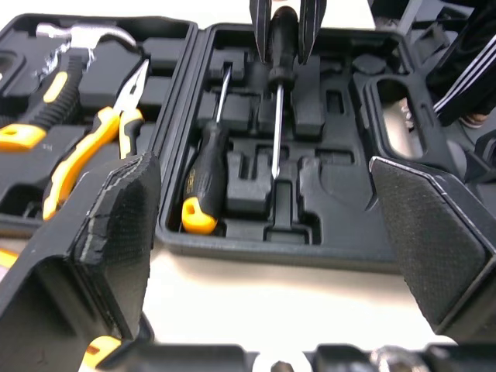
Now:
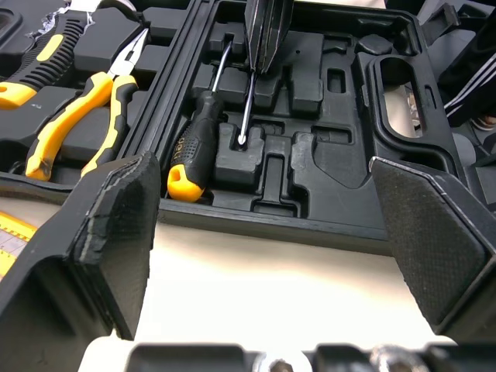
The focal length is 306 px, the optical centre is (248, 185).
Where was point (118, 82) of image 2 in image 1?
[124, 117]
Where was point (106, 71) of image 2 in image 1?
[112, 106]
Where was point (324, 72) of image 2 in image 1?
[323, 94]
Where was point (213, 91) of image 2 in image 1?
[218, 120]
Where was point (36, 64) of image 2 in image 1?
[43, 104]
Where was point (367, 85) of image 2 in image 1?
[366, 106]
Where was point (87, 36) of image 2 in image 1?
[91, 72]
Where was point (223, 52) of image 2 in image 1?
[223, 80]
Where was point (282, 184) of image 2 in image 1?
[292, 209]
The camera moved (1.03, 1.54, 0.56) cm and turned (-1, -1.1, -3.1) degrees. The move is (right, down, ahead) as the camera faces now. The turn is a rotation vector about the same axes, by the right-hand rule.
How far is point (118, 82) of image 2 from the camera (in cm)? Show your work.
Same point in image 1: (124, 117)
Lens distortion: small
With the camera's turn undone = (124, 117) rotated by (1, 1.1, 3.1) degrees = (134, 105)
Shift in y = 105 - 82 = 23 px
Pixels from centre = 105 - 185 = -80 px
Depth = (focal length · move down - pixels from centre · move ahead) / shift = (306 · 1.54 - (-80) · 0.56) / 23 = (471.24 - (-44.8)) / 23 = 516.04 / 23 = 22.4 cm
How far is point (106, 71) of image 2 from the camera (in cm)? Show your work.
Same point in image 1: (112, 106)
Lens distortion: small
With the camera's turn undone = (112, 106) rotated by (1, 1.1, 3.1) degrees = (123, 94)
Shift in y = 94 - 71 = 23 px
Pixels from centre = 94 - 185 = -91 px
Depth = (focal length · move down - pixels from centre · move ahead) / shift = (306 · 1.54 - (-91) · 0.56) / 23 = (471.24 - (-50.96)) / 23 = 522.2 / 23 = 22.7 cm
